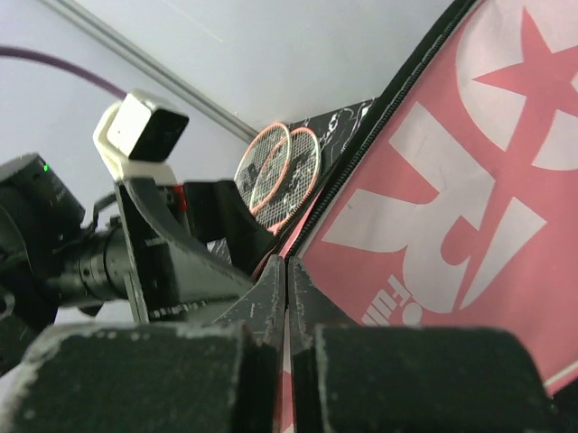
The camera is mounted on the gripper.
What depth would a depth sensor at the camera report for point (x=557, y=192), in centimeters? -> 17.8 cm
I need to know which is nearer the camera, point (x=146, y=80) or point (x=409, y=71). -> Point (x=409, y=71)
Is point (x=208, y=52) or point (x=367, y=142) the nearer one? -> Point (x=367, y=142)
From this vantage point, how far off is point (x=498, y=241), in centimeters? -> 18.0 cm
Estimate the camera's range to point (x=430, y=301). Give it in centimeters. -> 17.5 cm
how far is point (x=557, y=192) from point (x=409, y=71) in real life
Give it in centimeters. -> 10.0 cm
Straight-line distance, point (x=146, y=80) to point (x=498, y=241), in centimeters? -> 78.6 cm
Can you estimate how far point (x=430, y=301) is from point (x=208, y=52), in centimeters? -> 64.3 cm
